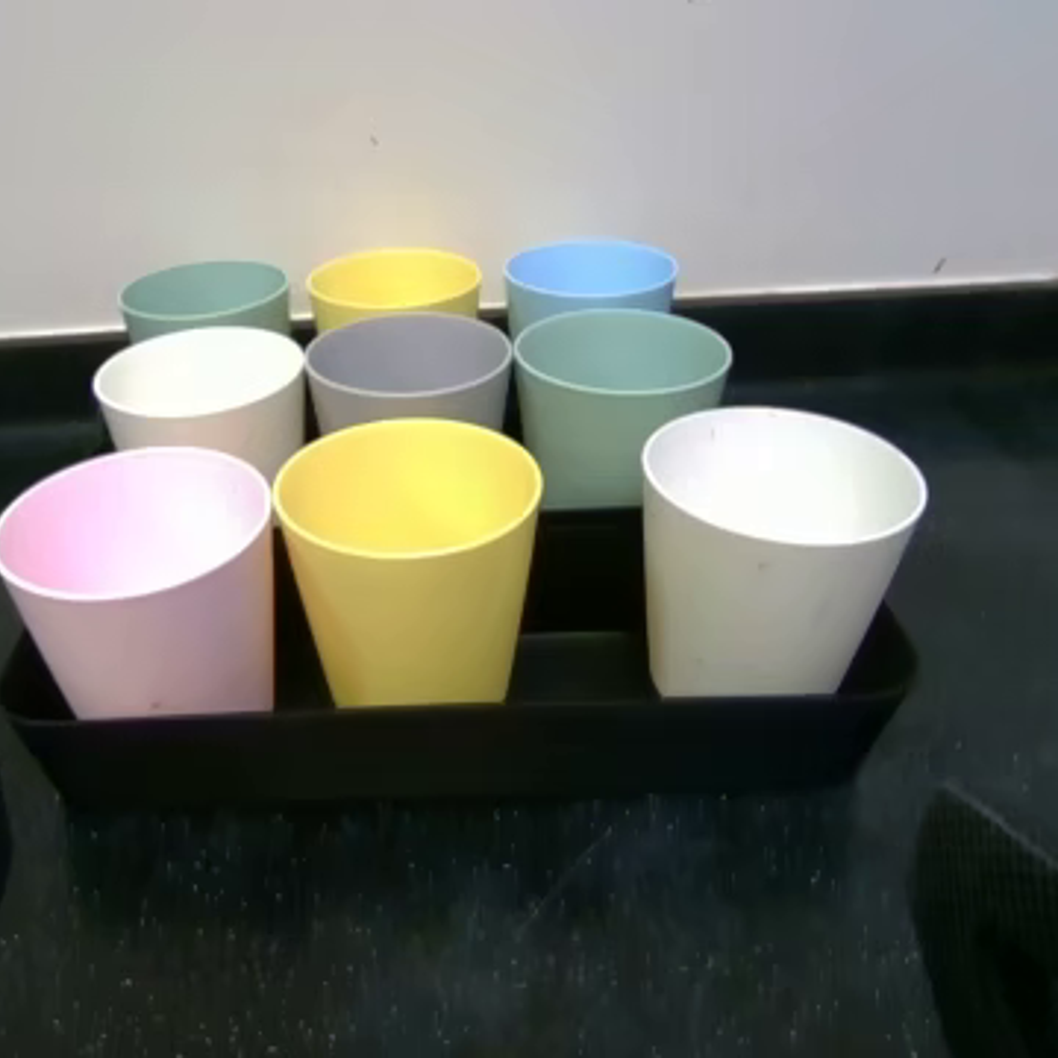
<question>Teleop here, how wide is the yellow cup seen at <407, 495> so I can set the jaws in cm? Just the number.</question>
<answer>6.5</answer>
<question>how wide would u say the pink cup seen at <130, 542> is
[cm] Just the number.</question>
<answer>6.7</answer>
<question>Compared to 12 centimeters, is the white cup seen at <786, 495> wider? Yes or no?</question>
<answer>no</answer>
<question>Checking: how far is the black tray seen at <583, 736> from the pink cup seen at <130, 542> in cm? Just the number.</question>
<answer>14.7</answer>
